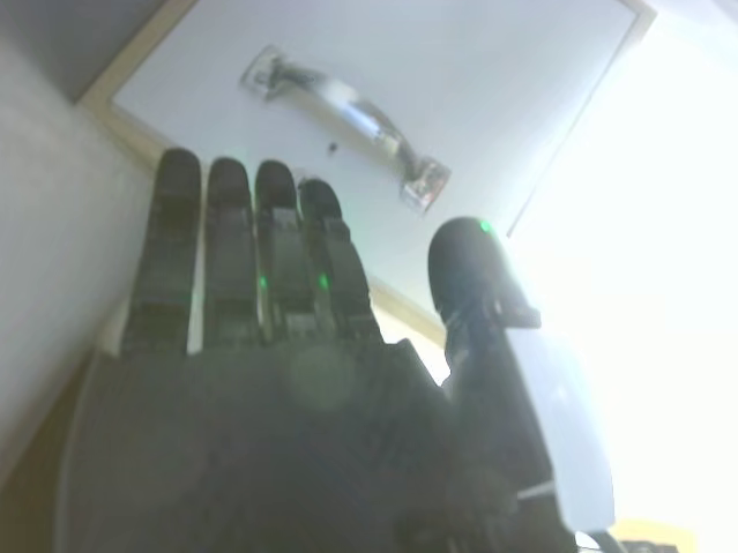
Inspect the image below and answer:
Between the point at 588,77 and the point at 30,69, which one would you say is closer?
the point at 30,69

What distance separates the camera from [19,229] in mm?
224

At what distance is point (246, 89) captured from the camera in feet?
0.751

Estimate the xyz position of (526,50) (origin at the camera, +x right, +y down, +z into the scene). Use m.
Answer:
(0.115, -0.166, 0.269)

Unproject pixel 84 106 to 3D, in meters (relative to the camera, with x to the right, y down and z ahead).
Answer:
(-0.168, -0.101, 0.214)

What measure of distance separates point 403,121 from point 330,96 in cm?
5.2

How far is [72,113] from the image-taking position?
8.55 inches

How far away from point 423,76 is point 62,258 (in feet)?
0.980

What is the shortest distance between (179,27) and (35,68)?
0.280 ft

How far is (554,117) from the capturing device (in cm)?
26.5

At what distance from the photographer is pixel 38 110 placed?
7.72 inches

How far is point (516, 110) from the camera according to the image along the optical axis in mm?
261

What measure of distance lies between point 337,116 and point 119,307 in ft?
1.107

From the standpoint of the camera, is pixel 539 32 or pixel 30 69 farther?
pixel 539 32

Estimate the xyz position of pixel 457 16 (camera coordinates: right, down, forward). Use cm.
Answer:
(6.3, -18.4, 26.3)

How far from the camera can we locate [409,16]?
25.6 centimetres

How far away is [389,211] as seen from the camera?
0.231m

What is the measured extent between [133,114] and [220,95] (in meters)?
0.052

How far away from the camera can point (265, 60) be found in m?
0.233

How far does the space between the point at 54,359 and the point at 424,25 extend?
43.0cm

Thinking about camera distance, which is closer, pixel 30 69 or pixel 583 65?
pixel 30 69
